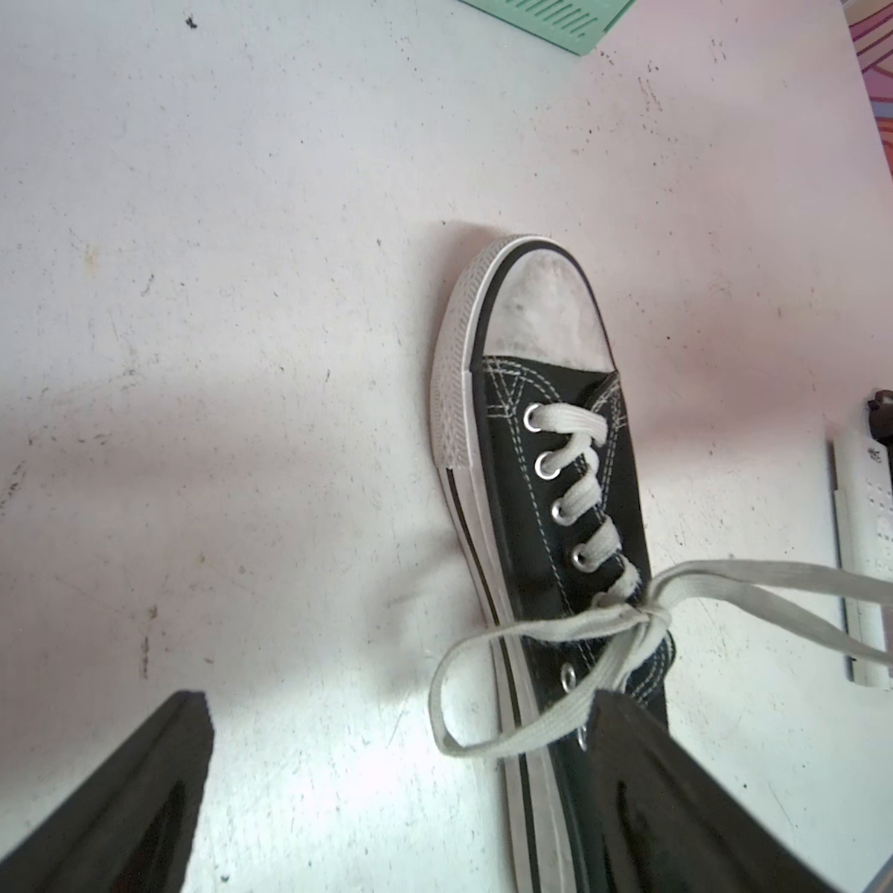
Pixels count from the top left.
hand-cam up/down offset from the tool axis to the sneaker seen at (525, 388): 0.9 inches up.
the white remote lateral side vs the fingertips: Right.
L/R offset from the jaws to the sneaker seen at (525, 388): 1.8 inches right.
remaining stroke from the fingertips to the sneaker seen at (525, 388): 4.0 inches.
